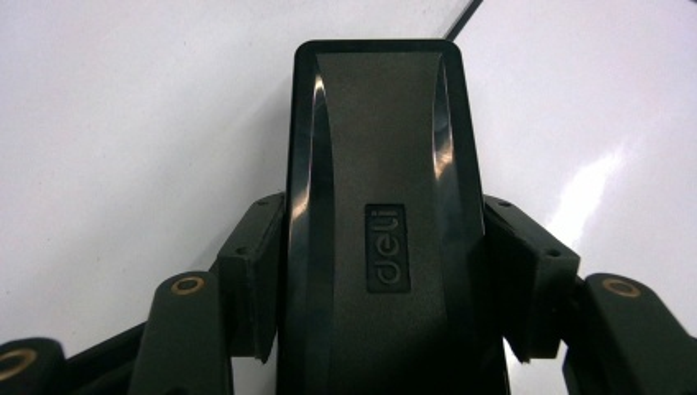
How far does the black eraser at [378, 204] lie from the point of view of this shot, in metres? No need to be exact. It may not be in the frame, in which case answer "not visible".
0.08
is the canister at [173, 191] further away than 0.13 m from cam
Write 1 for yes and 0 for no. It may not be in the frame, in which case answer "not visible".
not visible
